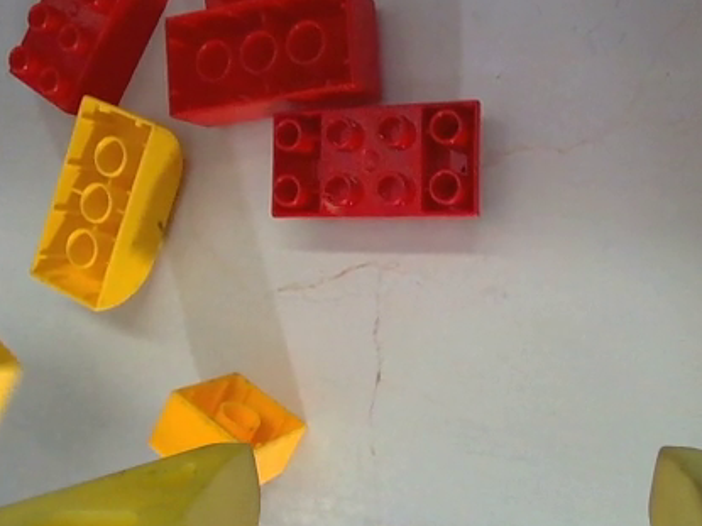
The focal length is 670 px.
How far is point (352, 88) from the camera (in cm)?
18.6
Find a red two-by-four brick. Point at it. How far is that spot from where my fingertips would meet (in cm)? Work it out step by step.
Where the fingertips would meet: at (456, 477), depth ≈ 9.4 cm
Red two-by-four brick: at (376, 159), depth ≈ 18.6 cm
Ahead = object depth - fingertip depth = 18.6 - 9.4 = 9.2 cm
Right of the fingertips ≈ -2.1 cm
Down from the fingertips ≈ -5.6 cm
Total distance = √(ahead² + right² + down²) = √(9.2² + (-2.1)² + (-5.6)²) = 11.0 cm
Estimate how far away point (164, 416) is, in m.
0.19
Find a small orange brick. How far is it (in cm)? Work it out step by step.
Pixel: (222, 410)
Edges: (166, 405), (298, 441)
Apparent size = √((298 - 166)² + (441 - 405)²) = 137 px
Actual size ≈ 4.1 cm
Distance from the camera = focal length · actual size / apparent size = 670 · 4.1 / 137 = 20.1 cm
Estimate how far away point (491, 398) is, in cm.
19.5
